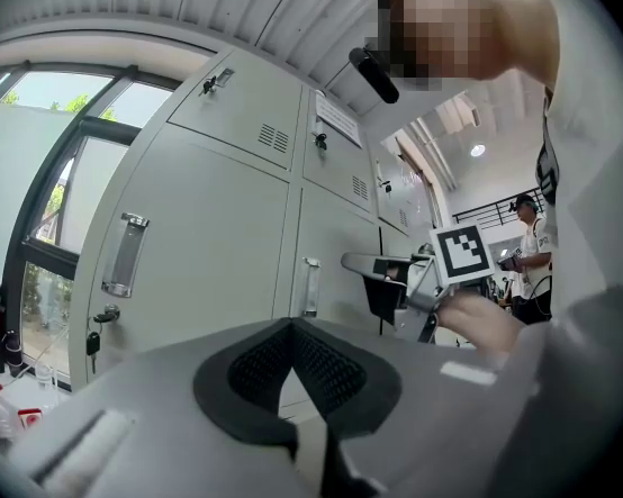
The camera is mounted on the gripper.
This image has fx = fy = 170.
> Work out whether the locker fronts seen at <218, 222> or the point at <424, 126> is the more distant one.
The point at <424, 126> is deeper.
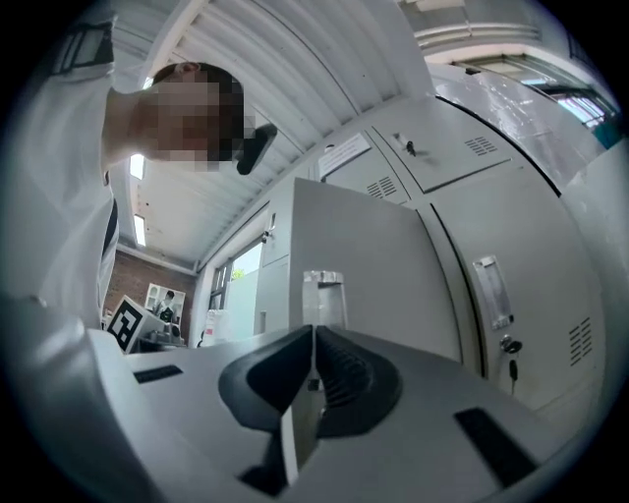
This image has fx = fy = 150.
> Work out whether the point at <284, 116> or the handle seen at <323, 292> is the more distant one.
The point at <284, 116> is deeper.
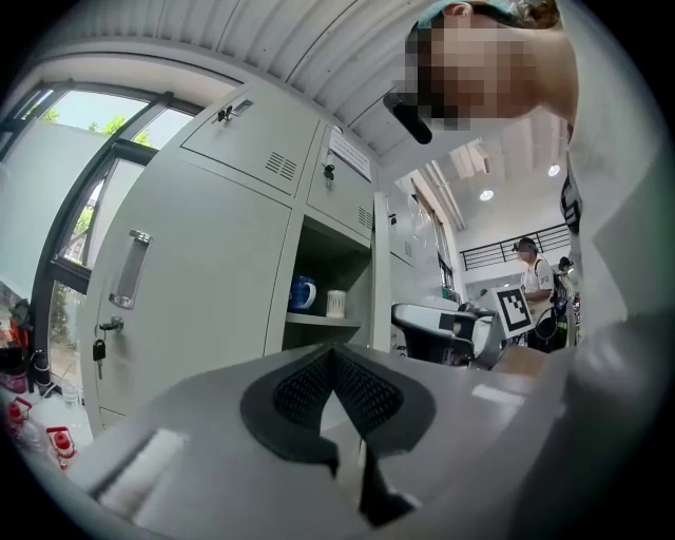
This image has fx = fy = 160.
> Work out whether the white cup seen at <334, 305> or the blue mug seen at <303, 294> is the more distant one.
The white cup is deeper.
